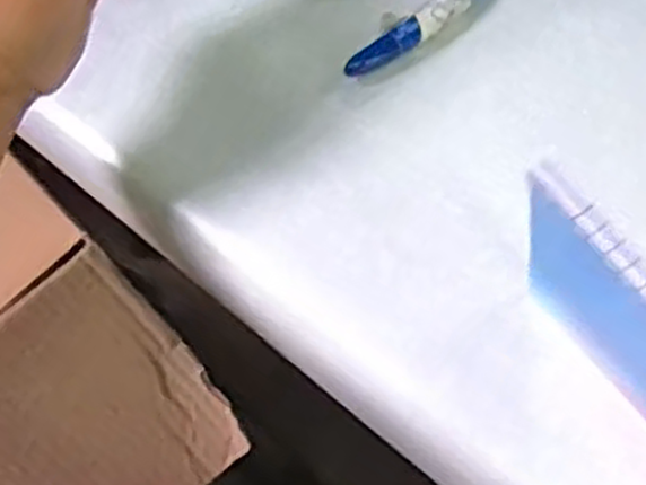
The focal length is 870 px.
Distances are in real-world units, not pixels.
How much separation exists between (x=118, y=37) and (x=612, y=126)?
0.242m

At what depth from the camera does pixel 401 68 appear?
0.415 metres

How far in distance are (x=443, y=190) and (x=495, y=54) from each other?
7.7 centimetres

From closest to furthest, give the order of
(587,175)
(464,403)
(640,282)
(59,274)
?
1. (640,282)
2. (464,403)
3. (587,175)
4. (59,274)

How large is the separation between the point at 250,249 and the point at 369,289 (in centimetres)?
5.8

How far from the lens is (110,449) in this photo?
21.72 inches

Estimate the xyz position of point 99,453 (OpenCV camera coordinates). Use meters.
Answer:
(-0.135, 0.130, 0.550)

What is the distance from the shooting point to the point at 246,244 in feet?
1.290

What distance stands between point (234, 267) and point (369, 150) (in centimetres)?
8.2

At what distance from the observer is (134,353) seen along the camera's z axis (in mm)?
553

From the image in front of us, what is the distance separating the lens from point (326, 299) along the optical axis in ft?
1.240

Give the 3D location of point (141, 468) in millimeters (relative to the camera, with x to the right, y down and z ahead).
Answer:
(-112, 142, 559)

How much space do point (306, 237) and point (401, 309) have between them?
0.054 meters

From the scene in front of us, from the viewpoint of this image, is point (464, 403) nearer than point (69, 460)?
Yes

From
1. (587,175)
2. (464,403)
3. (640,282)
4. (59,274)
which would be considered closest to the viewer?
(640,282)

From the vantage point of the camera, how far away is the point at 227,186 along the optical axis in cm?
40.5

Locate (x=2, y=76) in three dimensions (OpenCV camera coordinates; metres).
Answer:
(-0.117, -0.062, 0.334)

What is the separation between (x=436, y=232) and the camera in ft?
1.253

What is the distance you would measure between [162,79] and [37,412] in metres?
0.226

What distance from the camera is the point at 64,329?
0.533 metres

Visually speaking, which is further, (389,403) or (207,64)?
(207,64)

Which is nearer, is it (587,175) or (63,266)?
(587,175)

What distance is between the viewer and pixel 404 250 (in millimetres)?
379
